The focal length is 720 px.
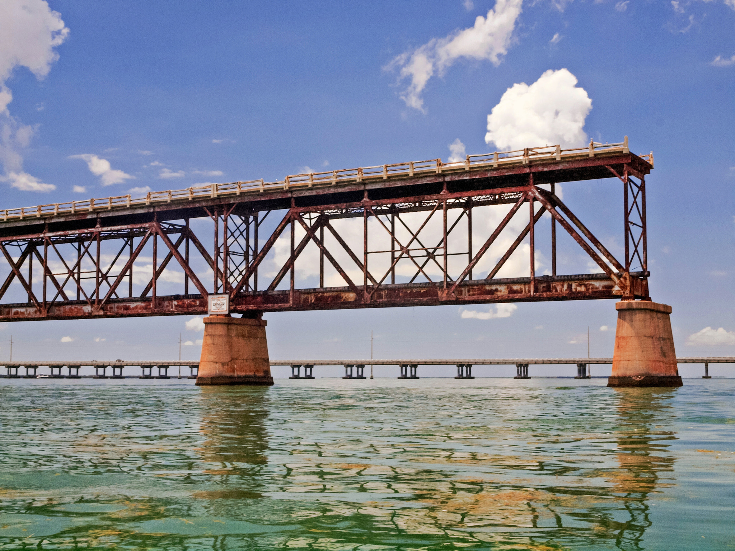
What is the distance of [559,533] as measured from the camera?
24.3ft

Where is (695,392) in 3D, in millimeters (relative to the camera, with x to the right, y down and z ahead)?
(21453, 7683, 47188)

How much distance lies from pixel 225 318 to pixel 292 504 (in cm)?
4744

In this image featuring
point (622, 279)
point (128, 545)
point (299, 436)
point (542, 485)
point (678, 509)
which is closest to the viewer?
point (128, 545)

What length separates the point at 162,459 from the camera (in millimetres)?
13406

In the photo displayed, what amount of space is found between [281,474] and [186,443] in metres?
5.74

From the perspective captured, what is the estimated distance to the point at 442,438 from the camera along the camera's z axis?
1703cm

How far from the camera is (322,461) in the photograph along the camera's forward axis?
1298 cm

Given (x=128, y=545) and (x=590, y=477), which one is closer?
(x=128, y=545)

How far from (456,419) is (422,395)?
25.4 m

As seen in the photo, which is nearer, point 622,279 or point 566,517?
point 566,517

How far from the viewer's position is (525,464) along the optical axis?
1234 centimetres

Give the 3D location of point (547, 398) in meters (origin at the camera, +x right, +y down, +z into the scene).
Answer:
(10.43, 7.11, 41.75)

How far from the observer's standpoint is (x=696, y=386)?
70938 mm

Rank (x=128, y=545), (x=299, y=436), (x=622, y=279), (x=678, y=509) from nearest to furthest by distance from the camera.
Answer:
1. (x=128, y=545)
2. (x=678, y=509)
3. (x=299, y=436)
4. (x=622, y=279)

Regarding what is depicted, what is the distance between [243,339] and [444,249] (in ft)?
58.6

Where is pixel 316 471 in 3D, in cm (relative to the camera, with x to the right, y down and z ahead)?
(-82, 317, 1166)

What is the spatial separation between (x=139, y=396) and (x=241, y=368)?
28.1 feet

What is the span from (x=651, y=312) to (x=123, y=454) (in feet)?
122

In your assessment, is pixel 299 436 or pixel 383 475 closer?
pixel 383 475

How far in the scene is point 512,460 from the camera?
12.8 metres

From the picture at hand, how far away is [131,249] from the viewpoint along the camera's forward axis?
2530 inches

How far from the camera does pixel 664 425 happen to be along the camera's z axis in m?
20.3
